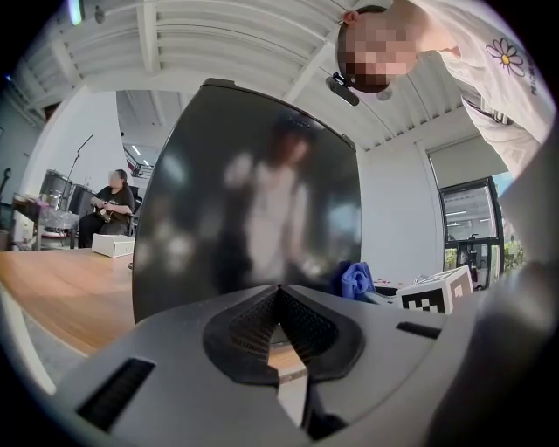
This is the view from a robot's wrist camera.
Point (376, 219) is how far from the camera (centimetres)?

207.9cm

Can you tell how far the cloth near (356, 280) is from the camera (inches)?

8.5in

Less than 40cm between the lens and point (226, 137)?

Yes

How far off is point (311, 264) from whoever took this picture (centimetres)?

21.4cm

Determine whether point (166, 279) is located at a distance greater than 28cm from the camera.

No

